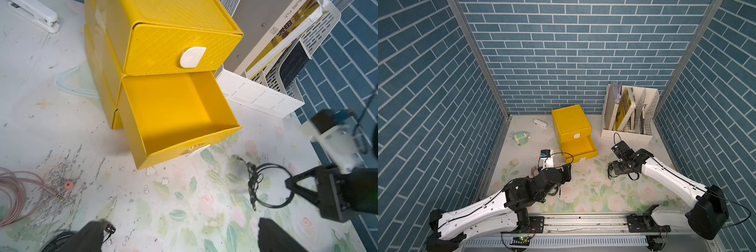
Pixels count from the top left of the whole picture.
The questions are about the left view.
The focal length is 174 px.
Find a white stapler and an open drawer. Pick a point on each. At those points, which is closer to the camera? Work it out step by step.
White stapler: at (31, 9), depth ≈ 37.0 cm
Open drawer: at (173, 113), depth ≈ 32.3 cm
Depths: 32.3 < 37.0
Closer: open drawer
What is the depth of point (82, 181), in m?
0.289
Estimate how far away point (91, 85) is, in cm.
37.5
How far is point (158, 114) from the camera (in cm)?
30.8
